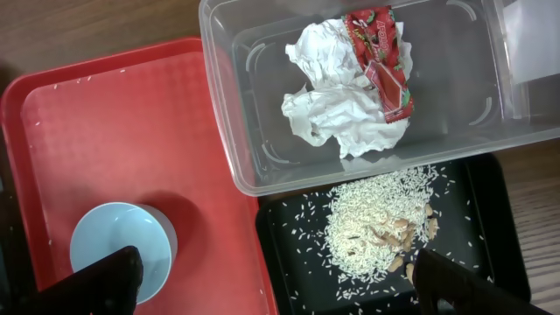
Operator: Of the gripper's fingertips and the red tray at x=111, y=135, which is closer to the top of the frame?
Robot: the red tray at x=111, y=135
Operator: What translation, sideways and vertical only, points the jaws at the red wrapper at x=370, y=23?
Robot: 10.1 centimetres right, 7.6 centimetres up
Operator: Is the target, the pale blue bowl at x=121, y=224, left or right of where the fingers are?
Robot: left
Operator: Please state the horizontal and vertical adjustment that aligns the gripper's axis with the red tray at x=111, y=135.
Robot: 21.3 centimetres left, 5.3 centimetres down
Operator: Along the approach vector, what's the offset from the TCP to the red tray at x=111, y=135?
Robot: 26.5 centimetres
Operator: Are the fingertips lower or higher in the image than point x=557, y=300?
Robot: higher
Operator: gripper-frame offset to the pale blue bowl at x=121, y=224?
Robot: 20.1 centimetres left, 15.7 centimetres down, 21.9 centimetres forward
